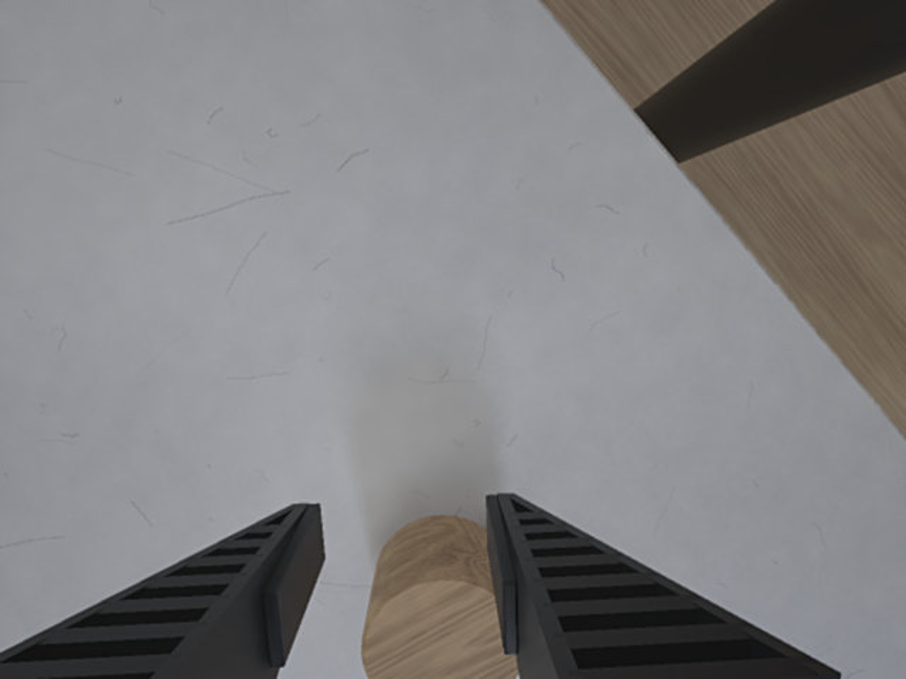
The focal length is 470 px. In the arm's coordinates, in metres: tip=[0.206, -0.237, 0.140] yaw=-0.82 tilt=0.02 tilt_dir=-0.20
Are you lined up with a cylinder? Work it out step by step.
Cylinder: at (435, 606)
Going straight down, the gripper lands at: (416, 418)
Offset right in the image: about 0.005 m
Offset up in the image: about -0.049 m
Image right, in the arm's axes = (cos(yaw), sin(yaw)) = (cos(-0.82), sin(-0.82)) = (0.682, -0.731)
Image up, in the arm's axes = (-sin(yaw), cos(yaw)) = (0.731, 0.682)
Move = offset right * image right + offset up * image up = 0.005 * (0.682, -0.731) + (-0.049) * (0.731, 0.682) = (-0.032, -0.037) m
New position = tip + move = (0.206, -0.237) + (-0.032, -0.037) = (0.174, -0.274) m
Length of the move = sqrt((-0.032)^2 + (-0.037)^2) = 0.049 m
Lined up (within 0.02 m)? 0.049 >= 0.02, so no
